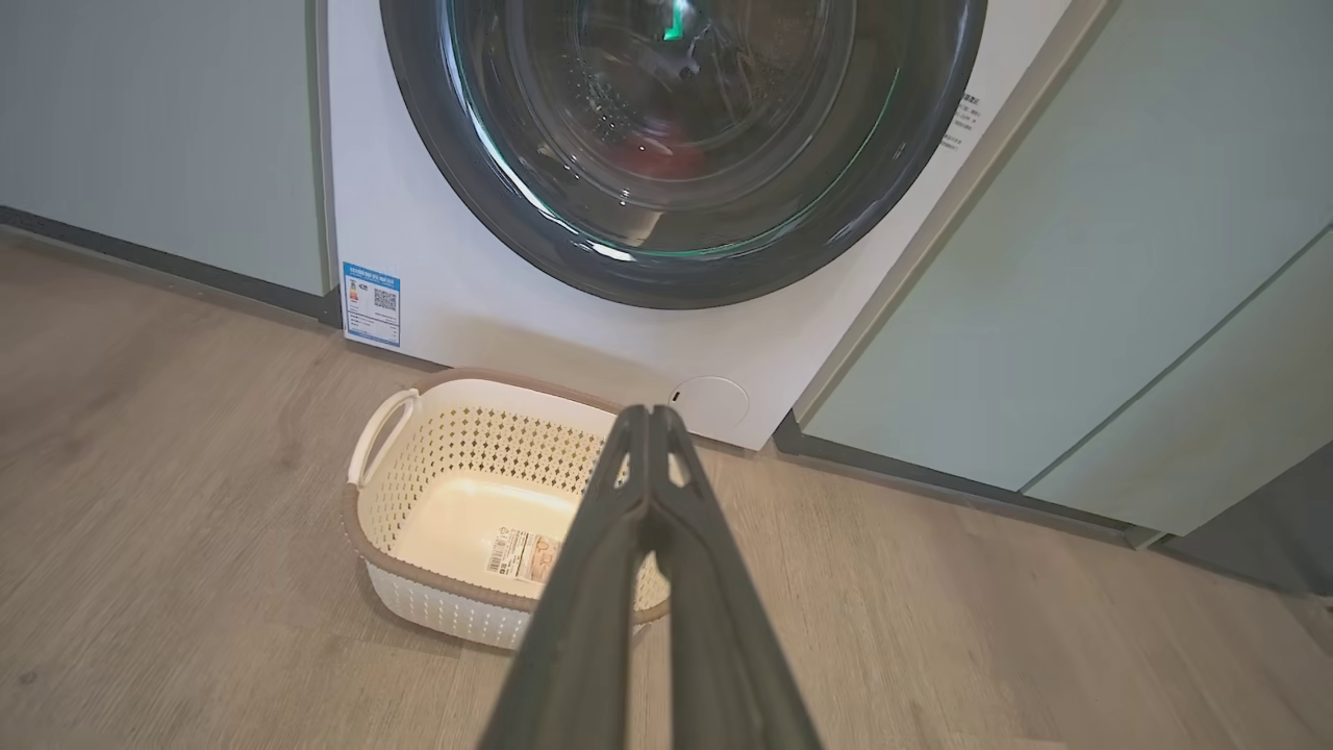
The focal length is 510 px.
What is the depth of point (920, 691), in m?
0.59
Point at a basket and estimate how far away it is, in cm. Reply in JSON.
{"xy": [464, 493], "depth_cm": 58.8}
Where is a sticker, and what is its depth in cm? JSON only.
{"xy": [372, 288], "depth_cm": 62.4}
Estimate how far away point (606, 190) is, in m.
0.54
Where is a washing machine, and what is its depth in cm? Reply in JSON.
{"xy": [646, 173], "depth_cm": 52.9}
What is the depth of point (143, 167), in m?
0.54
